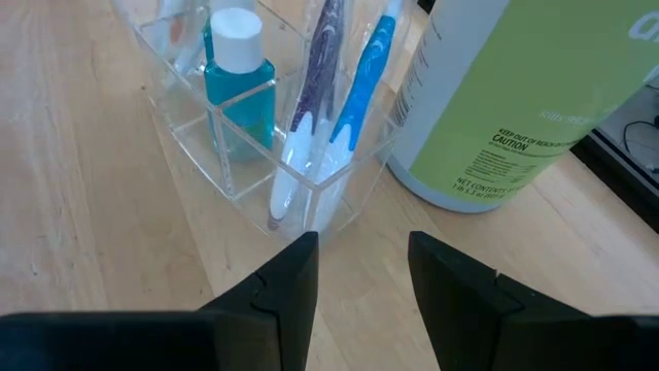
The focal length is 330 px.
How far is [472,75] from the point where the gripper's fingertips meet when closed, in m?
0.097

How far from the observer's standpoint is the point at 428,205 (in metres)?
0.227

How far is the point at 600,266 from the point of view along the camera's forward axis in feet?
0.731

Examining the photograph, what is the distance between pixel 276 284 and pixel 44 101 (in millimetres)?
253

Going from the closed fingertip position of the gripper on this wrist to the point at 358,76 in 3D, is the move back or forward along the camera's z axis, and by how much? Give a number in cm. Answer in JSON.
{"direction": "forward", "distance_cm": 4.2}

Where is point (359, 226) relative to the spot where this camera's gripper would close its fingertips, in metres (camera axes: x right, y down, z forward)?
(0.008, 0.006, 0.101)

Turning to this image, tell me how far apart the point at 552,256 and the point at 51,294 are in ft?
0.961

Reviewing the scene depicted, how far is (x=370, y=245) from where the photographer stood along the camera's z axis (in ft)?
0.671

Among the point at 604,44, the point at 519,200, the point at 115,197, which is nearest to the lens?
the point at 604,44

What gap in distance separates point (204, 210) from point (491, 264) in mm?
182

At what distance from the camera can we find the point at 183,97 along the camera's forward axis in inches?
9.67

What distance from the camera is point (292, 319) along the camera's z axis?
0.225 feet

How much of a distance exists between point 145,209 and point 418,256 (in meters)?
0.166

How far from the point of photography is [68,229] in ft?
0.594

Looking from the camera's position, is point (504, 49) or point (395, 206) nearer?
point (504, 49)

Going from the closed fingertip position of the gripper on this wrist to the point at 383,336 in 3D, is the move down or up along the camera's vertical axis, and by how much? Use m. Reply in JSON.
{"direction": "down", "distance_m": 0.061}

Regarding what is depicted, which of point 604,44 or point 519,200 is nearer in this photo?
point 604,44

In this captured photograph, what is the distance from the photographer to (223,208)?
203mm

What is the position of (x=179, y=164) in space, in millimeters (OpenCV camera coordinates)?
(-97, -15, 215)

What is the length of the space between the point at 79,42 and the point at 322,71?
230mm

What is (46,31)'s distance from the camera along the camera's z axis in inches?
10.27

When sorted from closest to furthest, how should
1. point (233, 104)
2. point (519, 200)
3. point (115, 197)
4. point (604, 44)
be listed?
point (604, 44) < point (233, 104) < point (115, 197) < point (519, 200)

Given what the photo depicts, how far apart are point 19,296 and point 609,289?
0.337 meters

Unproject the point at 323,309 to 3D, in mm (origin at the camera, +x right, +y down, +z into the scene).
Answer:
(-3, 66, 180)

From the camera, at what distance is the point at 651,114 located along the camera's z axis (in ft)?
6.071

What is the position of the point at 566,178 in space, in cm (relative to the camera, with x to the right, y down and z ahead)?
(18.8, -0.6, 26.2)

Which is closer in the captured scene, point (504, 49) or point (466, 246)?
point (504, 49)
